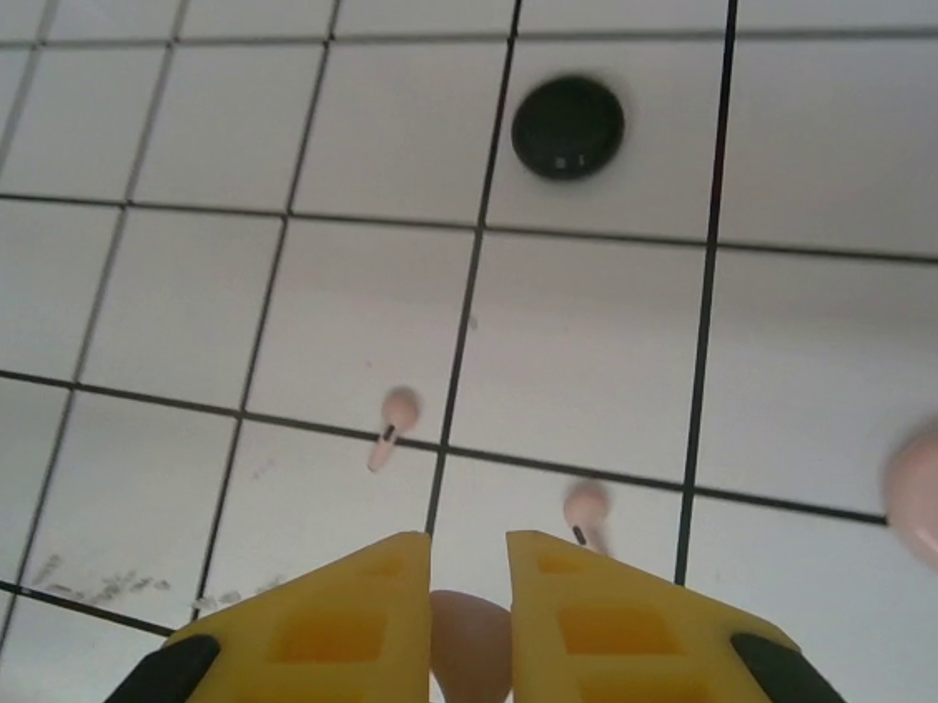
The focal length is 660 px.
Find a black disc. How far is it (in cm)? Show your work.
Pixel: (569, 120)
Endpoints: (528, 167), (606, 90)
Apparent size = √((606 − 528)² + (167 − 90)²) = 110 px
True size ≈ 4.6 cm
Depth = focal length × true size ÷ apparent size = 660 × 4.6 ÷ 110 = 27.6 cm
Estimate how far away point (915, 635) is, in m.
0.22
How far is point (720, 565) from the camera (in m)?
0.24
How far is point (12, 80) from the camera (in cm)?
40.1
